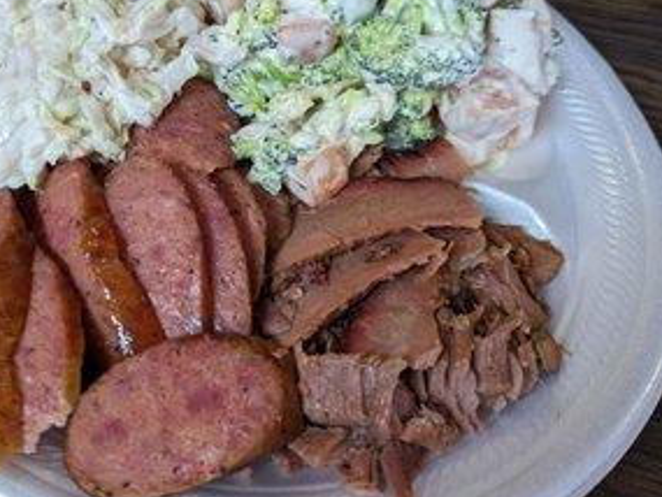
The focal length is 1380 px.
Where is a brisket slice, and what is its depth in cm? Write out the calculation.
Pixel: (375, 217)
Edges: (275, 256), (470, 193)
Apparent span = sqrt((470 - 275)^2 + (256 - 193)^2) = 205 px
True span: about 5.7 cm
Distance from the camera = focal length * true span / apparent span = 1380 * 5.7 / 205 = 38.4 cm
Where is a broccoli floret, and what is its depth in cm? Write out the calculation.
Pixel: (412, 54)
Edges: (349, 42), (479, 66)
Apparent span = sqrt((479 - 349)^2 + (66 - 42)^2) = 132 px
True span: about 3.7 cm
Distance from the camera = focal length * true span / apparent span = 1380 * 3.7 / 132 = 38.7 cm
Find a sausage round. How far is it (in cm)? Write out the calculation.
Pixel: (180, 419)
Edges: (66, 458), (293, 377)
Apparent span = sqrt((293 - 66)^2 + (458 - 377)^2) = 241 px
True span: about 5.9 cm
Distance from the camera = focal length * true span / apparent span = 1380 * 5.9 / 241 = 33.8 cm
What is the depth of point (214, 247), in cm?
36.9
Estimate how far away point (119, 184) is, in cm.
38.5
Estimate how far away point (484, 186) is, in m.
0.401
